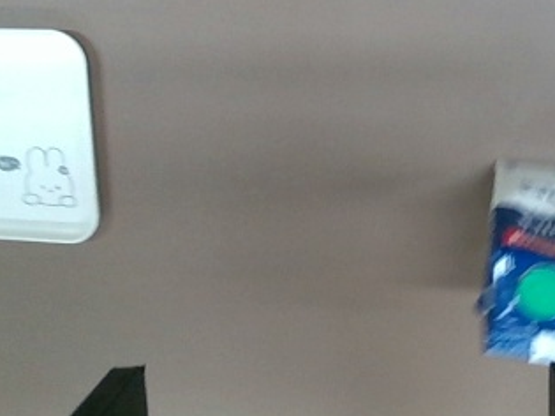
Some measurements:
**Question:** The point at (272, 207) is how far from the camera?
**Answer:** Roughly 27.2 in

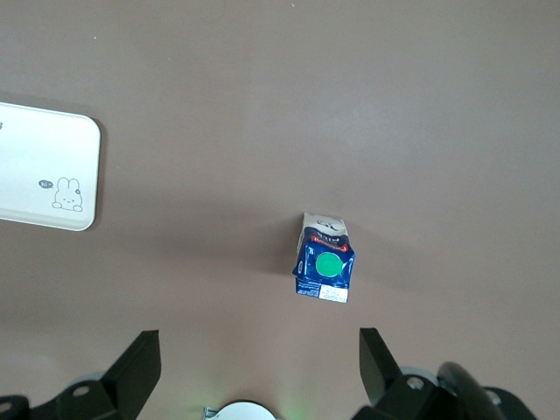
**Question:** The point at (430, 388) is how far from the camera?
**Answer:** Roughly 4.0 in

